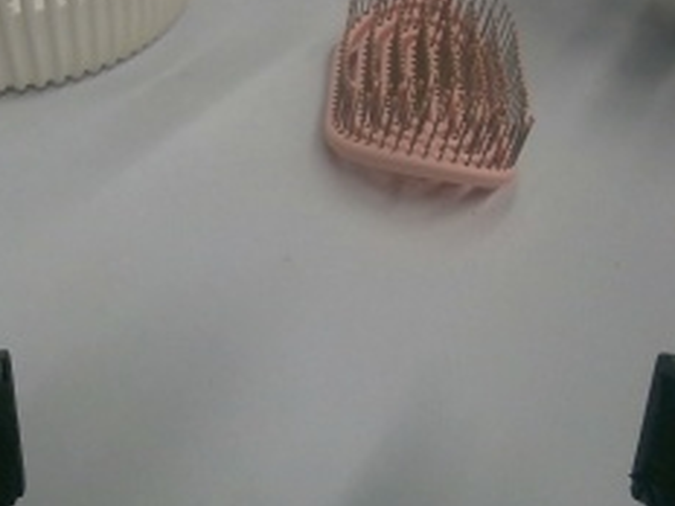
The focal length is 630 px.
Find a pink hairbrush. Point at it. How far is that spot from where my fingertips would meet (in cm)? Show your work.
Where the fingertips would meet: at (324, 373), depth ≈ 11.4 cm
Pink hairbrush: at (426, 109), depth ≈ 23.9 cm
Forward = object depth - fingertip depth = 23.9 - 11.4 = 12.5 cm
Right of the fingertips ≈ 4.9 cm
Down from the fingertips ≈ -9.2 cm
Straight-line distance = sqrt(forward^2 + right^2 + down^2) = sqrt(12.5^2 + 4.9^2 + (-9.2)^2) = 16.3 cm
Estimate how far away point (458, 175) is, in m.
0.22
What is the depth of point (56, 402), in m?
0.16
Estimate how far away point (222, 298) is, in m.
0.19
